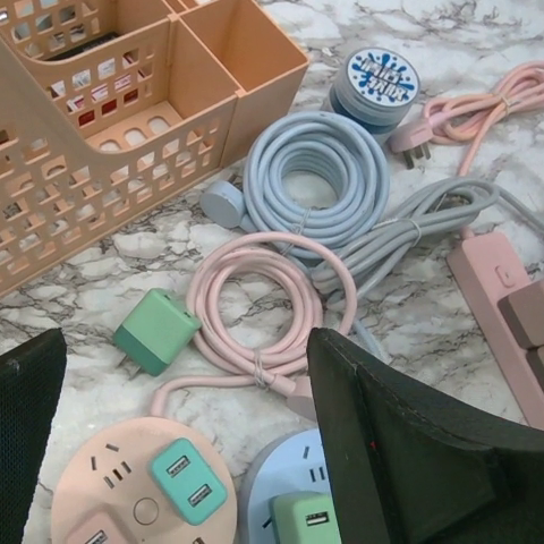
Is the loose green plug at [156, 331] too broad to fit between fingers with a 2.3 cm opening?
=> yes
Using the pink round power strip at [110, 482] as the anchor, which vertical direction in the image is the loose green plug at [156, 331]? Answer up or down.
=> up
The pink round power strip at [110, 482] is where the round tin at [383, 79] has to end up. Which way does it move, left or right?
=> left
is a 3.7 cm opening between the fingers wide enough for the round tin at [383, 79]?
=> no
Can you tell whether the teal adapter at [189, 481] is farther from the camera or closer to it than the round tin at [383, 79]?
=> closer
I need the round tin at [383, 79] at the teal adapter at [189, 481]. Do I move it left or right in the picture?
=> left
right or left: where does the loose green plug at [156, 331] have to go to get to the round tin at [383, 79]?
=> right
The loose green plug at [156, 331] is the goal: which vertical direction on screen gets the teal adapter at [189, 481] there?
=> up
